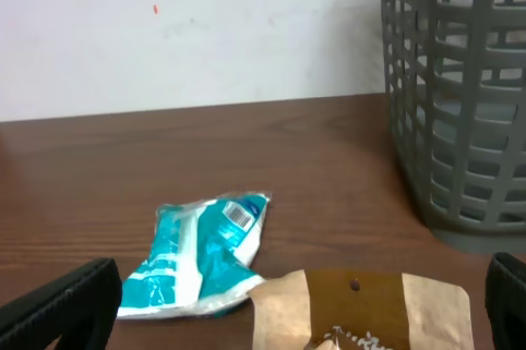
### to get to the wipes packet near x=193, y=279, which way does the gripper go and how far on each axis
(in cm) Return JSON. Positive means right and down and forward.
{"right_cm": -7, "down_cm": 12, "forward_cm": 12}

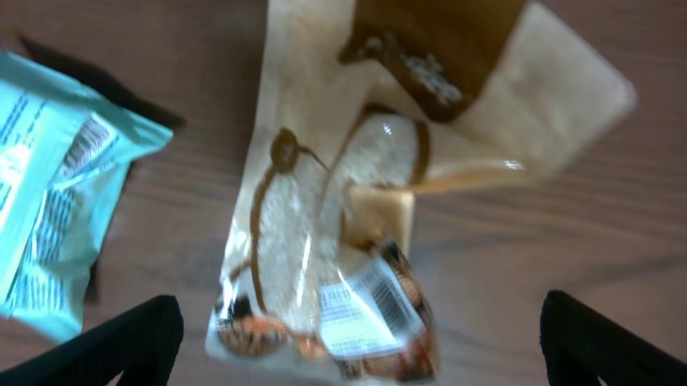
### to get to the wipes packet near x=75, y=138, which way does the gripper go and how far on each axis
(in cm) Return JSON. Use signs: + is right and down and forward.
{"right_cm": -12, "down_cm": -3, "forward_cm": 7}

